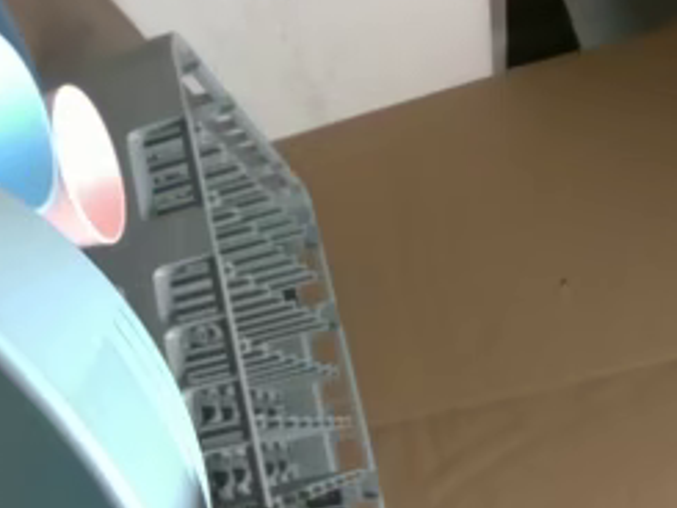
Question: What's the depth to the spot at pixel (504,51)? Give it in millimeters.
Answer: 1192 mm

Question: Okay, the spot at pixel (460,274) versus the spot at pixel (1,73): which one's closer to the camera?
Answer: the spot at pixel (1,73)

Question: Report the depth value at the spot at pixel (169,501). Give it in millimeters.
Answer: 77 mm

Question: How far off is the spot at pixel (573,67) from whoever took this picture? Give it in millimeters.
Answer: 1200 mm

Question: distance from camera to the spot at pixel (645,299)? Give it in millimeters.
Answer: 1129 mm

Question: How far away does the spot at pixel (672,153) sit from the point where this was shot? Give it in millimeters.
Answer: 1158 mm

